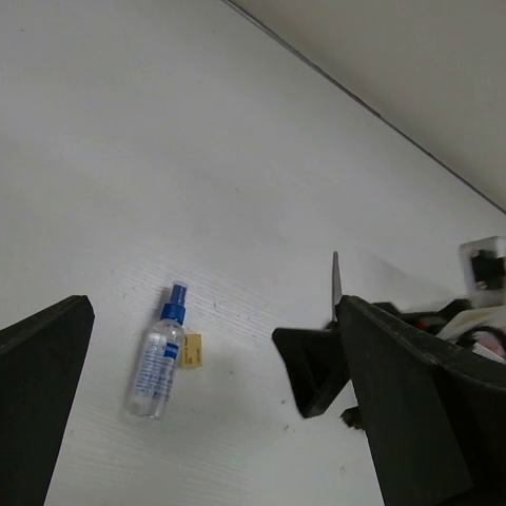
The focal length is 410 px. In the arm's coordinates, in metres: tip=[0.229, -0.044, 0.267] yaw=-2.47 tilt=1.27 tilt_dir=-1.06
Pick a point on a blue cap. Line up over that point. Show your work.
Blue cap: pixel (175, 308)
Going straight down, the gripper lands at: (91, 363)
Error right in the image ≈ 0.069 m
Error up in the image ≈ 0.053 m
Image right, in the arm's axes = (cos(yaw), sin(yaw)) = (cos(-2.47), sin(-2.47)) = (-0.783, -0.622)
Image up, in the arm's axes = (-sin(yaw), cos(yaw)) = (0.622, -0.783)
Move = error right * image right + error up * image up = 0.069 * (-0.783, -0.622) + 0.053 * (0.622, -0.783) = (-0.021, -0.084) m
Goal = tip + move = (0.229, -0.044) + (-0.021, -0.084) = (0.208, -0.128) m
Length of the move = sqrt((-0.021)^2 + (-0.084)^2) = 0.087 m
Lined up to begin with (within 0.02 m)? 0.087 >= 0.02, so no
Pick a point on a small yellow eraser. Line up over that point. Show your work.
Small yellow eraser: pixel (191, 350)
Going straight down, the gripper lands at: (91, 363)
Error right in the image ≈ 0.093 m
Error up in the image ≈ 0.016 m
Image right, in the arm's axes = (cos(yaw), sin(yaw)) = (cos(-2.47), sin(-2.47)) = (-0.783, -0.622)
Image up, in the arm's axes = (-sin(yaw), cos(yaw)) = (0.622, -0.783)
Move = error right * image right + error up * image up = 0.093 * (-0.783, -0.622) + 0.016 * (0.622, -0.783) = (-0.063, -0.070) m
Goal = tip + move = (0.229, -0.044) + (-0.063, -0.070) = (0.166, -0.114) m
Length of the move = sqrt((-0.063)^2 + (-0.070)^2) = 0.094 m
Lined up to begin with (within 0.02 m)? 0.094 >= 0.02, so no
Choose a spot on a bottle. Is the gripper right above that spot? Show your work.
Bottle: pixel (154, 380)
Going straight down, the gripper lands at: (91, 363)
Error right in the image ≈ 0.051 m
Error up in the image ≈ -0.015 m
Image right, in the arm's axes = (cos(yaw), sin(yaw)) = (cos(-2.47), sin(-2.47)) = (-0.783, -0.622)
Image up, in the arm's axes = (-sin(yaw), cos(yaw)) = (0.622, -0.783)
Move = error right * image right + error up * image up = 0.051 * (-0.783, -0.622) + (-0.015) * (0.622, -0.783) = (-0.049, -0.020) m
Goal = tip + move = (0.229, -0.044) + (-0.049, -0.020) = (0.180, -0.064) m
Length of the move = sqrt((-0.049)^2 + (-0.020)^2) = 0.053 m
Lined up (within 0.02 m)? 0.053 >= 0.02, so no
